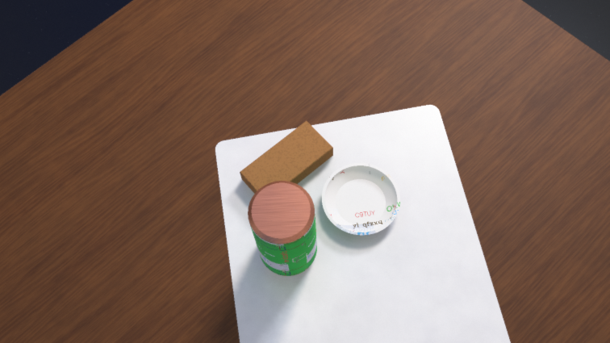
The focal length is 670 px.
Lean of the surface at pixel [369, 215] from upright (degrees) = 90
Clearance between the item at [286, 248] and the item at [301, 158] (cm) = 2.3
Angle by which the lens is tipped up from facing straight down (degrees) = 24
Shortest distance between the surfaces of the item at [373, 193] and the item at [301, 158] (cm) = 2.2
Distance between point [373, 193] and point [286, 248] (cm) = 16.8
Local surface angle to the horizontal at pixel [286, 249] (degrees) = 90
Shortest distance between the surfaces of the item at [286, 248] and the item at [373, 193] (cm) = 2.2
